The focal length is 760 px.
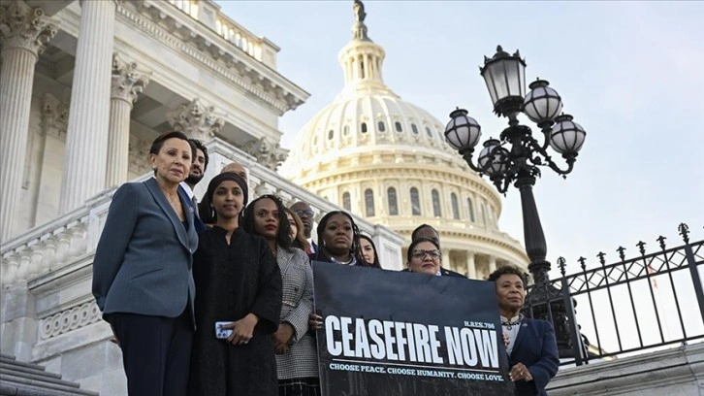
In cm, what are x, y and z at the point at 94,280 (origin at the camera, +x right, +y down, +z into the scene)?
(-126, 40, 371)

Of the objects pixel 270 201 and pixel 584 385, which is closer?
pixel 270 201

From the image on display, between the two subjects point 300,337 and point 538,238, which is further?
point 538,238

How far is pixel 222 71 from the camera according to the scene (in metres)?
22.2

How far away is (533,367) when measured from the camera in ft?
15.9

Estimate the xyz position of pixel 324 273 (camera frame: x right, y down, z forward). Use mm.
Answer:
(-151, 410, 4152)

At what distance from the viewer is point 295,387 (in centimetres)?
412

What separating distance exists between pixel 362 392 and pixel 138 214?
145 cm

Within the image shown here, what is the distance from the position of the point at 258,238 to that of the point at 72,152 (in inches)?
431

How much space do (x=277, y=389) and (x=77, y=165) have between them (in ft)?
36.9

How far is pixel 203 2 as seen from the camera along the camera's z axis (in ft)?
73.1

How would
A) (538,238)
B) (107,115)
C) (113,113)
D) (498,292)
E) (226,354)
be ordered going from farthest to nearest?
(113,113) → (107,115) → (538,238) → (498,292) → (226,354)

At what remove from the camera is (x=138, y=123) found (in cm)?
2227

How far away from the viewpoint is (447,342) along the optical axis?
4.25 m

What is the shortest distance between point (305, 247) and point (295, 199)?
18.2 ft

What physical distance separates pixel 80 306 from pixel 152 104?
12695mm

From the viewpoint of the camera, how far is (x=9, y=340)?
33.9 ft

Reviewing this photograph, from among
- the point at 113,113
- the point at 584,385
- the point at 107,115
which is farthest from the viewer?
the point at 113,113

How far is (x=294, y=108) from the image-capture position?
81.4 feet

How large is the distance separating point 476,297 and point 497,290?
0.85 meters

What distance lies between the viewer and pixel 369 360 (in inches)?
156

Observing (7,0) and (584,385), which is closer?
(584,385)

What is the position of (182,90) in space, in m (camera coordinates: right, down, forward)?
(-4.62, -2.92, 20.77)
